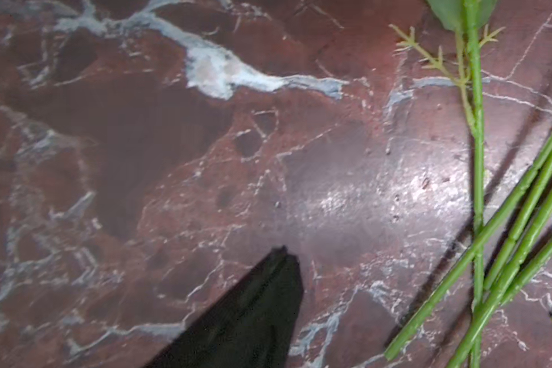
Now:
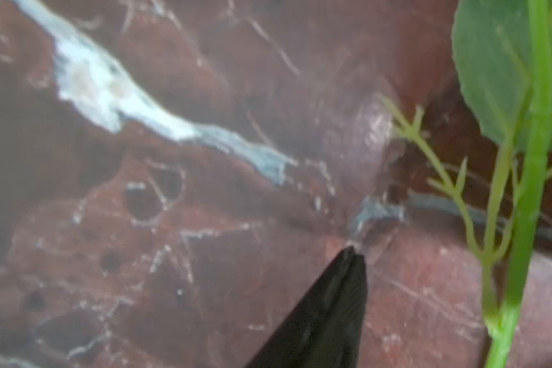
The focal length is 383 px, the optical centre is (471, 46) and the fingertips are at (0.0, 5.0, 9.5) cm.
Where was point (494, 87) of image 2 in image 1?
[445, 5]
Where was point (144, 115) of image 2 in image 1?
[249, 81]
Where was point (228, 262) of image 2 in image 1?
[310, 165]
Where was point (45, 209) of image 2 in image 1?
[172, 174]
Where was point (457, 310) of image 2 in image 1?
[453, 142]
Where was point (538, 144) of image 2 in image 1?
[471, 24]
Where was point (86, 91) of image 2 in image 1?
[207, 77]
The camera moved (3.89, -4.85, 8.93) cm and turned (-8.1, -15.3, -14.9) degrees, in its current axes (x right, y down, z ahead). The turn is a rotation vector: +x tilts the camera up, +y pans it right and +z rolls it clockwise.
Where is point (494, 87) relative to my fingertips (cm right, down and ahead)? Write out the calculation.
Match in image 1: (445, 5)
Lens distortion: small
Corrected for the turn = (445, 5) rotated by (8.1, 15.3, 14.9) degrees = (567, -44)
Parallax in y = -44 − 87 = -131 px
Pixels from centre = -44 − 46 = -90 px
Depth = (focal length × move down − pixels from centre × move ahead) / parallax = (383 × (-4.85) − (-90) × 8.93) / (-131) = (-1857.55 − (-803.7)) / (-131) = -1053.85 / (-131) = 8.0 cm
Right of the camera = (x − centre x) × depth / focal length = (494 − 471) × 8.0 / 383 = 0.5 cm
Down from the camera = (y − centre y) × depth / focal length = (87 − 46) × 8.0 / 383 = 0.9 cm
From the fingertips = (right, down, depth) − fingertips = (0.5, 0.9, 8.0) − (0.0, 5.0, 9.5) = (0.5, -4.1, -1.5) cm
Between the fingers? no
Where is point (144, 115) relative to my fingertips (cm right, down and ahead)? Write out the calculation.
Match in image 1: (249, 81)
Lens distortion: small
Corrected for the turn = (249, 81) rotated by (8.1, 15.3, 14.9) degrees = (373, -14)
Parallax in x = 373 − 144 = 229 px
Pixels from centre = 373 − 471 = -98 px
Depth = (focal length × move right − pixels from centre × move ahead) / parallax = (383 × 3.89 − (-98) × 8.93) / 229 = (1489.87 − (-875.14)) / 229 = 2365.01 / 229 = 10.3 cm
Right of the camera ≈ -8.8 cm
Down from the camera ≈ 1.7 cm
From the fingertips = (right, down, depth) − fingertips = (-8.8, 1.7, 10.3) − (0.0, 5.0, 9.5) = (-8.8, -3.3, 0.8) cm
Between the fingers? no
